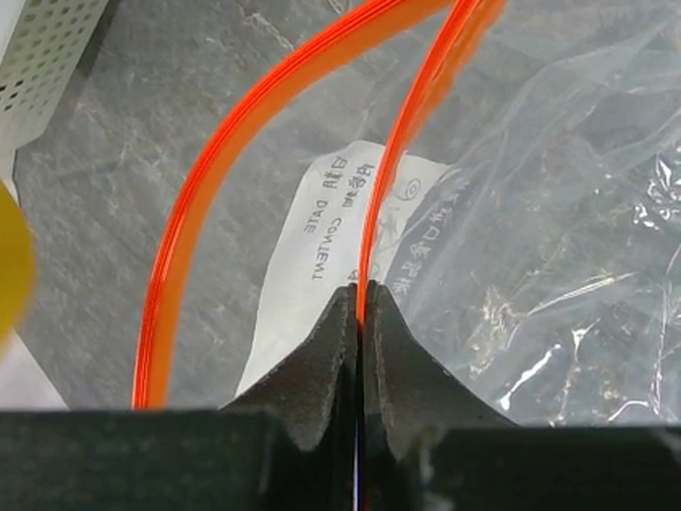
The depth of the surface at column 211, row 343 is 502 mm.
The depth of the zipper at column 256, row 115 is 164 mm.
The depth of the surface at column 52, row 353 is 677 mm.
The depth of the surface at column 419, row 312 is 355 mm.
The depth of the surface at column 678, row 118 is 248 mm.
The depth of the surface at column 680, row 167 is 254 mm.
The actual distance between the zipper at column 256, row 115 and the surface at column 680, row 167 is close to 186 mm.
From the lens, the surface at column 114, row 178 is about 497 mm away.
